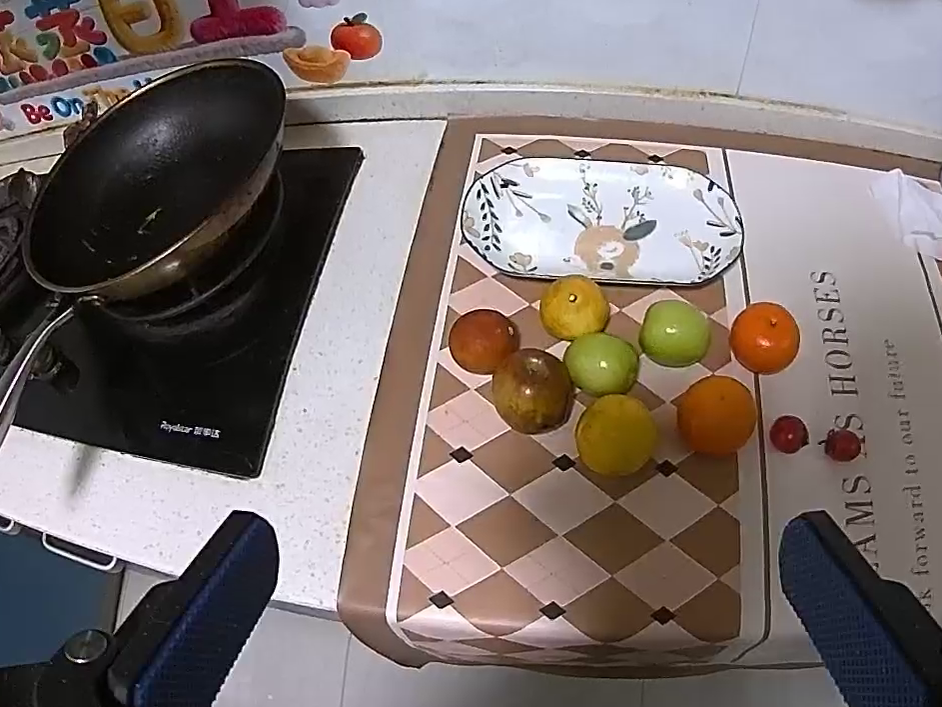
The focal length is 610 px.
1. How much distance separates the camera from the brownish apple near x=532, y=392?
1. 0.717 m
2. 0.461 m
2
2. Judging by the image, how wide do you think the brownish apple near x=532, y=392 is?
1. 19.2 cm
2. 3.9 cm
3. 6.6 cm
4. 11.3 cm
3
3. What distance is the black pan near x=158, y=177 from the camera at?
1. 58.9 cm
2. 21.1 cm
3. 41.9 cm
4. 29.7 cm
1
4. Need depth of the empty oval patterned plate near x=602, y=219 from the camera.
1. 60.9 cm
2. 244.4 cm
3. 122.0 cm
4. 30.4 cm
1
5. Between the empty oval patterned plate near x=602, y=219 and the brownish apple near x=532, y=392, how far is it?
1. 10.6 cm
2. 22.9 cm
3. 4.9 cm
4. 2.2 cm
2
